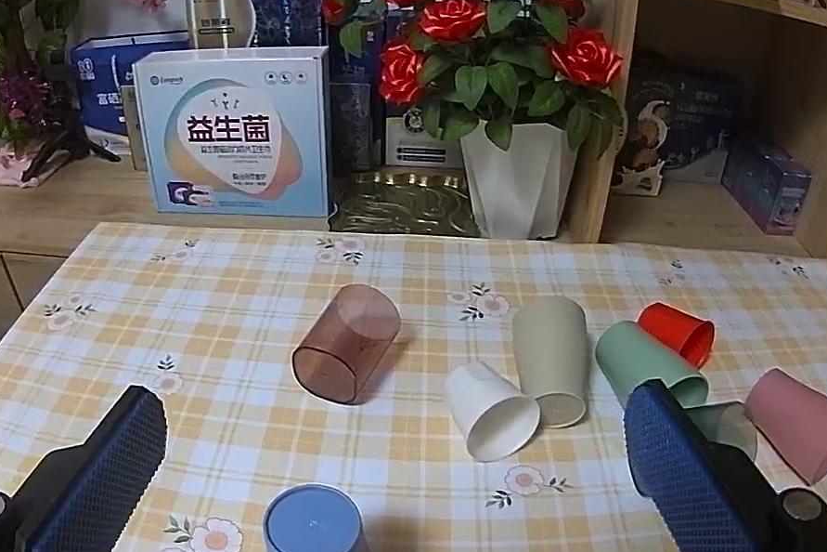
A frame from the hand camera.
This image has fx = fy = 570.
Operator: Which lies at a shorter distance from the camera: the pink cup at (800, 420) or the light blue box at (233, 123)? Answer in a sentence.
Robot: Comparing the pink cup at (800, 420) and the light blue box at (233, 123), the smaller distance from the camera belongs to the pink cup.
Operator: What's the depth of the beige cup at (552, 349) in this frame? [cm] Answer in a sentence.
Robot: The camera is separated from the beige cup at (552, 349) by 47 cm.
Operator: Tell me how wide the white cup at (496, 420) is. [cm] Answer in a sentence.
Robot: The true width of the white cup at (496, 420) is 6 cm.
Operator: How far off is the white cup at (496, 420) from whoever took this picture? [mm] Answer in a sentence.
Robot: From the lens, the white cup at (496, 420) is about 436 mm away.
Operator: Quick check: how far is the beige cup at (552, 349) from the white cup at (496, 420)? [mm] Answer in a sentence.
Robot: In the real scene, the beige cup at (552, 349) and the white cup at (496, 420) are separated by 83 mm, point to point.
